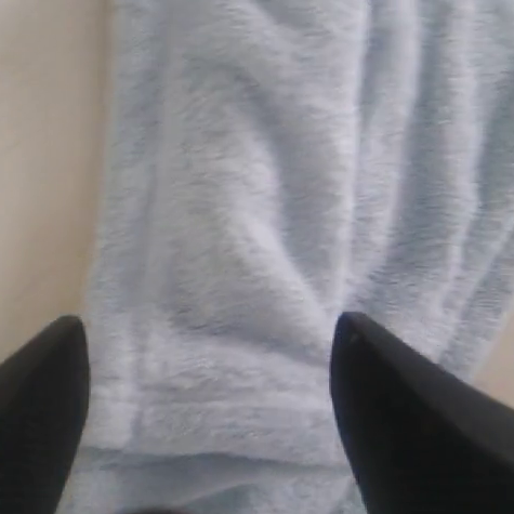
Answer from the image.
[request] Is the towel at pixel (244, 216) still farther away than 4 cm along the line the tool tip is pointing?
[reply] Yes.
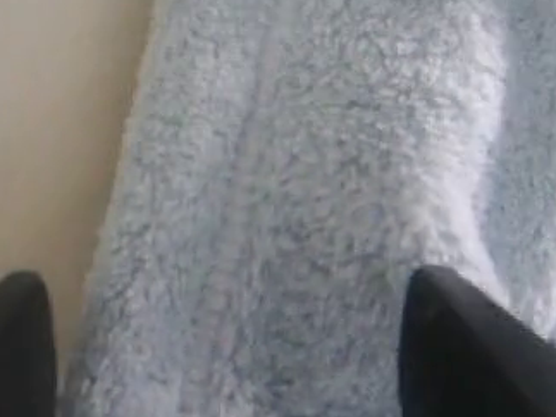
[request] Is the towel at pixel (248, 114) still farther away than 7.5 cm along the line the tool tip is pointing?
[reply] No.
